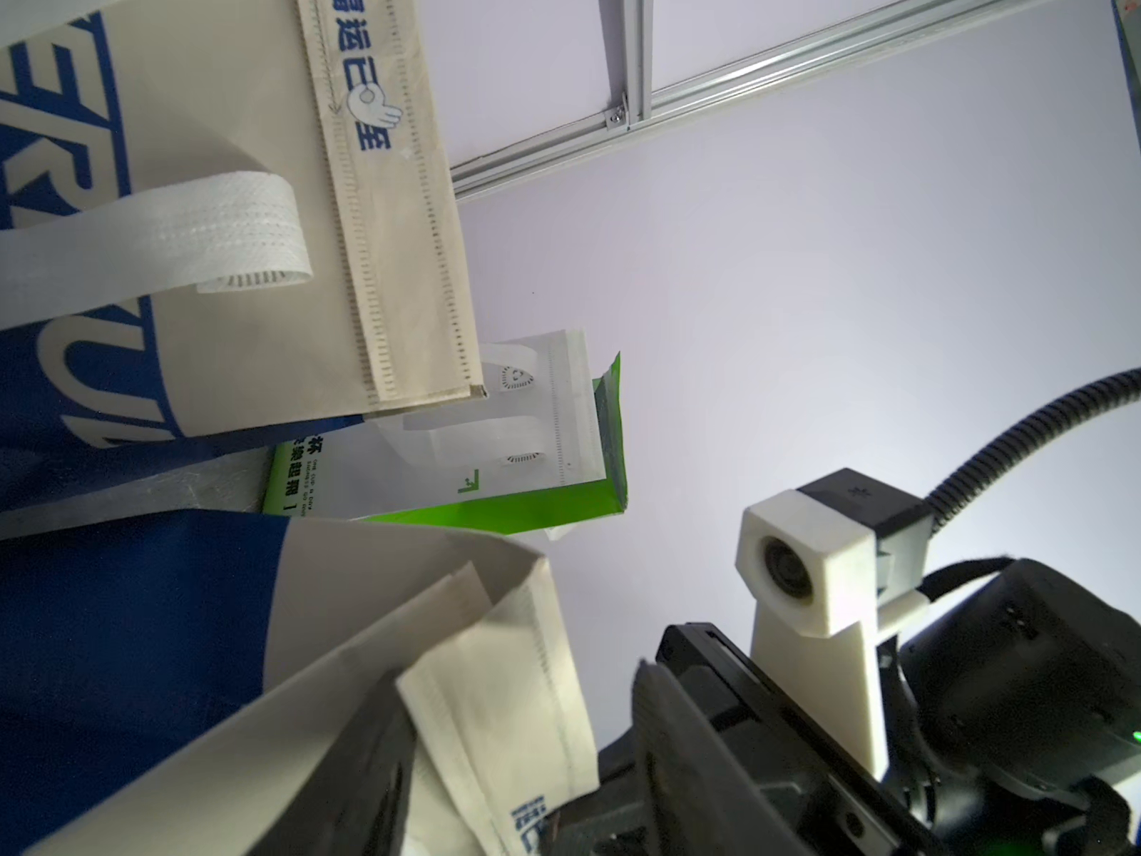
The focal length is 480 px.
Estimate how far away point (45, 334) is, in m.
0.130
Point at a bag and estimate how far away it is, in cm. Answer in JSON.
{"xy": [511, 461], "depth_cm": 32.5}
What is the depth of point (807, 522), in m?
0.122
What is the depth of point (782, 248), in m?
0.651
